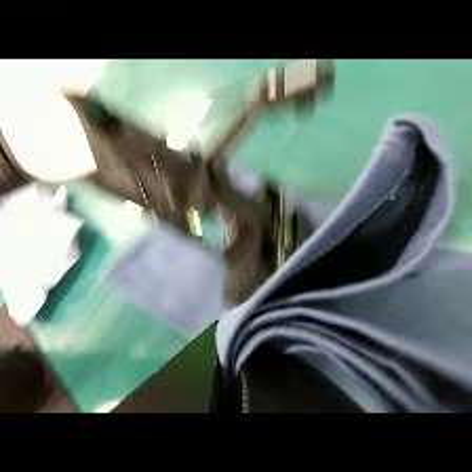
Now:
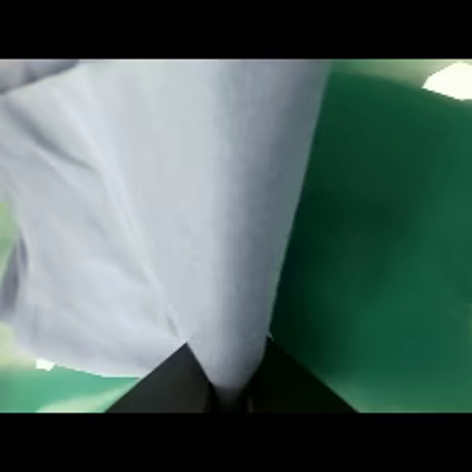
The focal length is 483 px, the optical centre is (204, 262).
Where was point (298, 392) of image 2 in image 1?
on the gripper
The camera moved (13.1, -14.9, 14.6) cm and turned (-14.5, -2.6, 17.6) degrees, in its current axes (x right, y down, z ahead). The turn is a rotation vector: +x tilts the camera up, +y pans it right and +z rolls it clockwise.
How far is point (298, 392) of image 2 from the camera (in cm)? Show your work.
Match in image 1: it moves with the camera, so can't triangulate
Depth ≈ 11.1 cm
